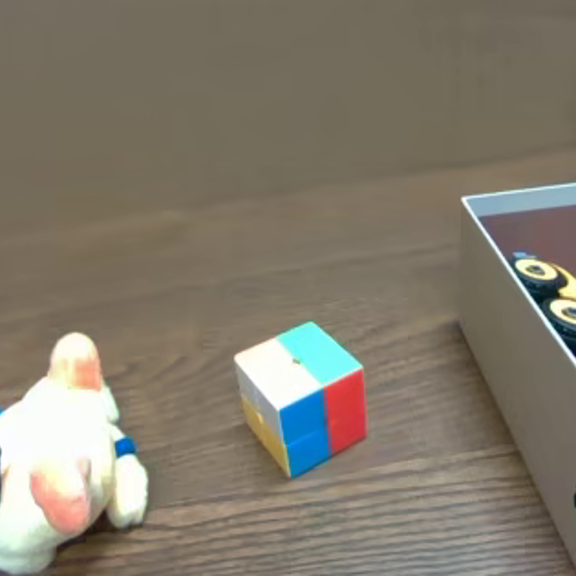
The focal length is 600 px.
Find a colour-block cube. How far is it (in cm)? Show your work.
Location: (300, 375)
Endpoints: (276, 338), (334, 453)
Size in the image = √((334 - 276)² + (453 - 338)²) = 129 px
True size ≈ 6.5 cm
Depth = focal length × true size / size in the image = 600 × 6.5 / 129 = 30.2 cm
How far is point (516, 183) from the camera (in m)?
0.57
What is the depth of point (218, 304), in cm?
44.2
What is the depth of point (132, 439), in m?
0.33
